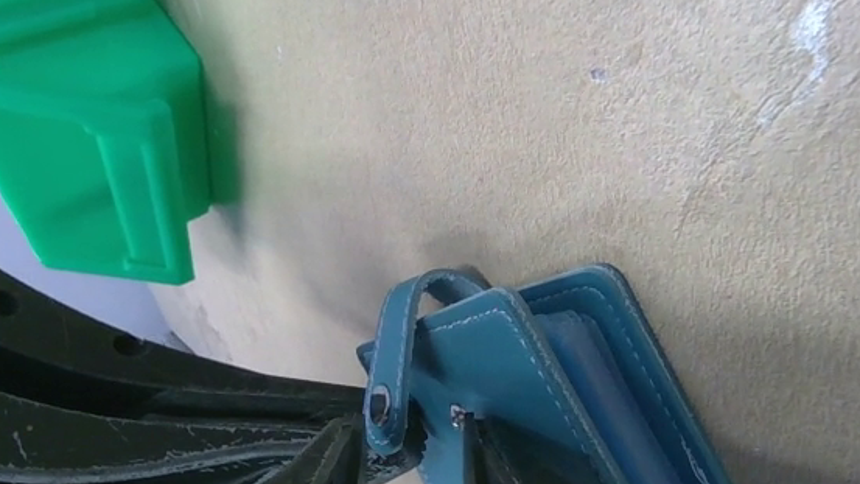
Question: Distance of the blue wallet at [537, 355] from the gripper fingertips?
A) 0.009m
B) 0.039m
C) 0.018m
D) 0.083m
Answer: B

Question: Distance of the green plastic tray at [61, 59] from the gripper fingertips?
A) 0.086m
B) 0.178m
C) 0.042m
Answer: B

